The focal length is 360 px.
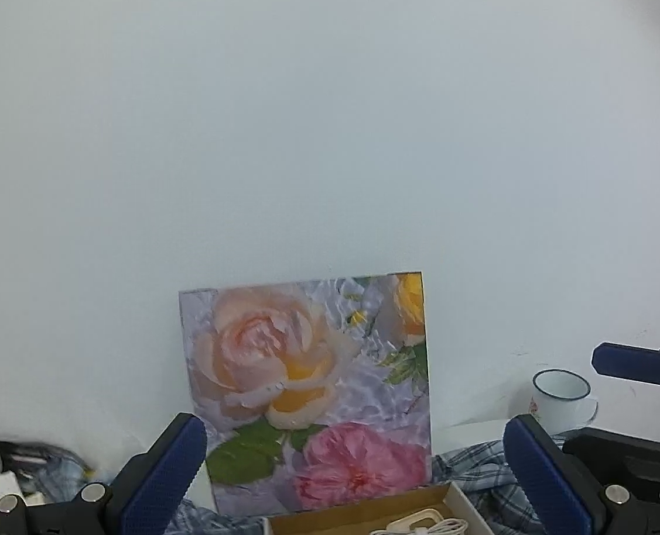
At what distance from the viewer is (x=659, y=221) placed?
2.035ft

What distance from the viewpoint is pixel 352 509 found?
353 millimetres

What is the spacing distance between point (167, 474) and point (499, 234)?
550 millimetres

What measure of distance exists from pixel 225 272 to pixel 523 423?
1.296 ft

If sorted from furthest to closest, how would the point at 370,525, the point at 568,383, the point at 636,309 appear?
the point at 636,309, the point at 568,383, the point at 370,525

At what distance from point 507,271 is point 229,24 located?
55.4 centimetres

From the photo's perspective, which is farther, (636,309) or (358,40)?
(636,309)

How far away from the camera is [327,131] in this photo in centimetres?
43.8

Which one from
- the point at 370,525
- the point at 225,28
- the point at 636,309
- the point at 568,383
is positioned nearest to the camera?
the point at 370,525

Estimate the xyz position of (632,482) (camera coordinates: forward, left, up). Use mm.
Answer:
(61, -86, -59)

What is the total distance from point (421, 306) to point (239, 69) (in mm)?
384

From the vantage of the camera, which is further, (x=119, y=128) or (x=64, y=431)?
(x=64, y=431)

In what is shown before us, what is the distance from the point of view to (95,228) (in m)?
0.387

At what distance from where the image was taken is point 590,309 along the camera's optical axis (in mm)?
597

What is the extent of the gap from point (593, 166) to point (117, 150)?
0.793 metres

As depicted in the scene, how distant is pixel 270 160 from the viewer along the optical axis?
42.8 centimetres

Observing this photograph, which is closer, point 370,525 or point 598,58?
point 370,525

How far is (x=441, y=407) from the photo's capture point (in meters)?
0.553

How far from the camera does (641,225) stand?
60.4 centimetres

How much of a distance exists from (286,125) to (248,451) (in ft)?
1.332

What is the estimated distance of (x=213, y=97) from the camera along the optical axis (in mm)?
398

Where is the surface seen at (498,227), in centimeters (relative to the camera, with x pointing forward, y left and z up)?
(51.8, -26.1, 6.8)

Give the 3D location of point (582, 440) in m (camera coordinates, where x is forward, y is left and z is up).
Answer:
(0.081, -0.077, -0.051)
